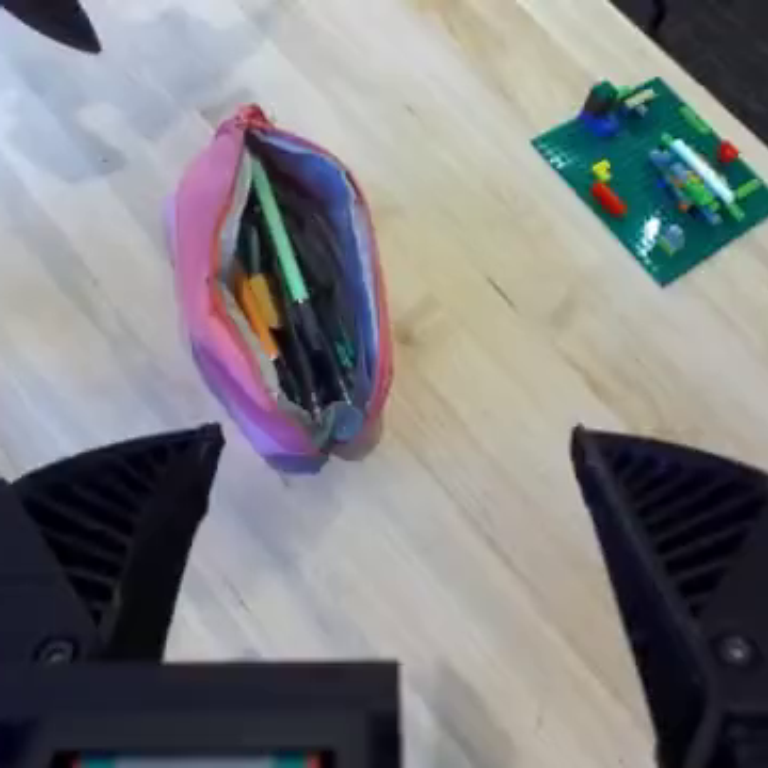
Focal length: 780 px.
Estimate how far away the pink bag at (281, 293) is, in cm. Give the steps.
Actual size: about 22.6 cm
Endpoints: (246, 108), (315, 471)
Size in the image = sqrt((315 - 246)^2 + (471 - 108)^2) = 369 px
Distance = focal length * actual size / size in the image = 780 * 22.6 / 369 = 47.8 cm
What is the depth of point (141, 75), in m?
0.588
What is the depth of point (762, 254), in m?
0.633
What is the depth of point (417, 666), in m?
0.447
